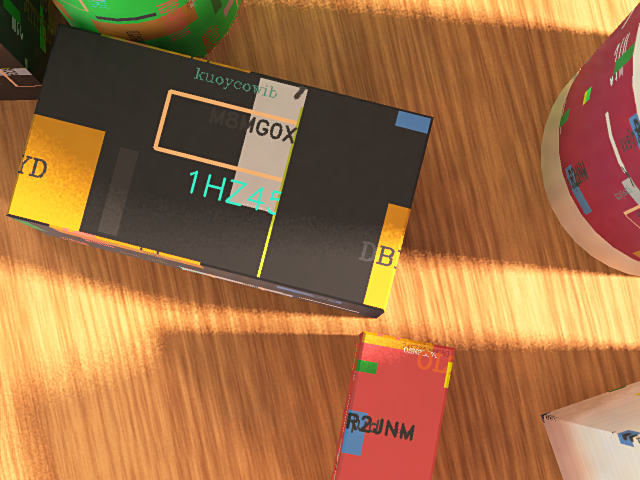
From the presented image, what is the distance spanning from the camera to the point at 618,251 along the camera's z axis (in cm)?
48.6

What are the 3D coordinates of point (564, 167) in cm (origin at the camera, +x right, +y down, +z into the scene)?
(8.2, -2.4, 48.1)

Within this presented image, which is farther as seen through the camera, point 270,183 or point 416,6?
point 416,6

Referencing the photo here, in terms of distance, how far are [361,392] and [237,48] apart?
150mm

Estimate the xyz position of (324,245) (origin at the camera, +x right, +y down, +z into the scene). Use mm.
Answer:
(1, 2, 450)

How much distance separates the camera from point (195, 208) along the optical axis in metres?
0.451

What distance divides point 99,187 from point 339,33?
0.411 feet

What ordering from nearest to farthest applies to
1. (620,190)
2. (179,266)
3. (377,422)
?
1. (620,190)
2. (377,422)
3. (179,266)

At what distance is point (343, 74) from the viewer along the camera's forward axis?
529 millimetres

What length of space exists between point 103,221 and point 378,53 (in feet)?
0.444

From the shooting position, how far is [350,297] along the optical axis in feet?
1.471

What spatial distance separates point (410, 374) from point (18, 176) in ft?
0.452

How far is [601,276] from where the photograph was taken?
0.523 meters

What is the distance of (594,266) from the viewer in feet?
1.716

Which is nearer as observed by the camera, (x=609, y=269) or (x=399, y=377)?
(x=399, y=377)

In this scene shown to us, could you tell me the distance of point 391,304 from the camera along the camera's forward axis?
0.522 meters

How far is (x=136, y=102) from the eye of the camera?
453 millimetres
